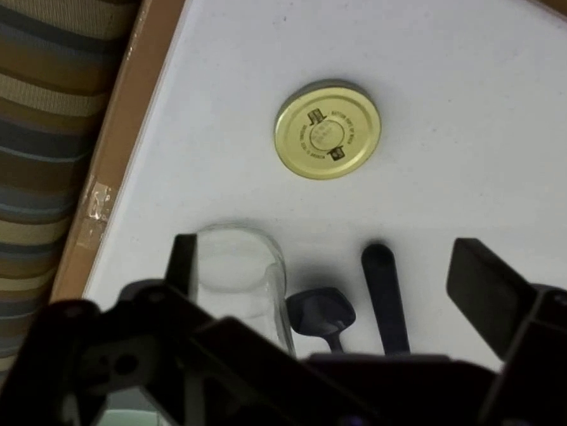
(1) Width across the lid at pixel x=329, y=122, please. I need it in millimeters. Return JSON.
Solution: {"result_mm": 67}
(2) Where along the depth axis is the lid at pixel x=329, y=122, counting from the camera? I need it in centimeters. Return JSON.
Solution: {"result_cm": 29.5}
